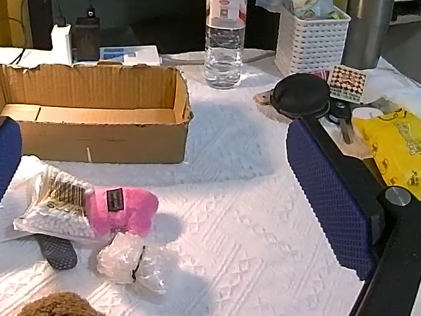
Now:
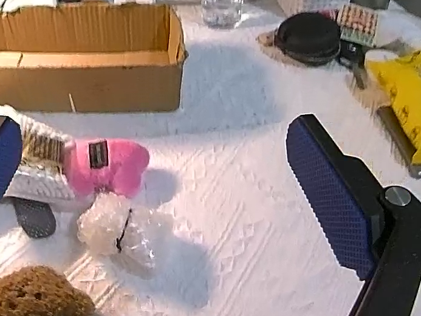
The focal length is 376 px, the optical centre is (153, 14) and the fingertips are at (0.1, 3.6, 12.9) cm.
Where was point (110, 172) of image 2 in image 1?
[126, 215]
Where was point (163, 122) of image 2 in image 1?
[170, 173]
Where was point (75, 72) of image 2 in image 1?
[93, 128]
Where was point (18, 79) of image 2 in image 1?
[41, 132]
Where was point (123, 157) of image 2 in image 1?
[136, 203]
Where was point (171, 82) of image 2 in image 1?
[177, 138]
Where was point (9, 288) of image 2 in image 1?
[40, 310]
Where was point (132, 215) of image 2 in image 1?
[146, 250]
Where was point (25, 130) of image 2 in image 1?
[51, 177]
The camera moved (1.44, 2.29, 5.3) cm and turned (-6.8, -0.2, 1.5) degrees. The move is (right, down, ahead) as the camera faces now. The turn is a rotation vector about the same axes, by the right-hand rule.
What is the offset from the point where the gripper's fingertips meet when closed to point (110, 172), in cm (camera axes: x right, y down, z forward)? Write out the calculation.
Match in image 1: (126, 215)
Lens distortion: large, but it has little effect on this depth
Corrected for the turn = (126, 215) rotated by (6.8, 0.2, -1.5) degrees = (133, 161)
Parallax in x = 133 - 110 = 23 px
Pixels from centre = 133 - 153 = -20 px
Depth = (focal length × move right - pixels from centre × move ahead) / parallax = (376 × 1.44 - (-20) × 5.3) / 23 = (541.44 - (-106)) / 23 = 647.44 / 23 = 28.1 cm
Right of the camera ≈ -3.4 cm
Down from the camera ≈ 12.7 cm
From the fingertips = (right, down, depth) - fingertips = (-3.4, 12.7, 28.1) - (0.1, 3.6, 12.9) = (-3.5, 9.1, 15.2) cm
Would closing now pinch that exact spot? no
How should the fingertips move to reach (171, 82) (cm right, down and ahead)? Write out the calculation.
Match in image 1: (177, 138)
Lens distortion: small
Corrected for the turn = (177, 138) rotated by (6.8, 0.2, -1.5) degrees = (180, 90)
Parallax in x = 180 - 171 = 9 px, too small to triangulate
Depth ≈ 36.4 cm
Right of the camera = (x - centre x) × depth / focal length = (171 - 153) × 36.4 / 376 = 1.7 cm
Down from the camera = (y - centre y) × depth / focal length = (82 - 14) × 36.4 / 376 = 6.6 cm
From the fingertips = (right, down, depth) - fingertips = (1.7, 6.6, 36.4) - (0.1, 3.6, 12.9) = (1.6, 3.0, 23.5) cm
Would closing now pinch that exact spot? no
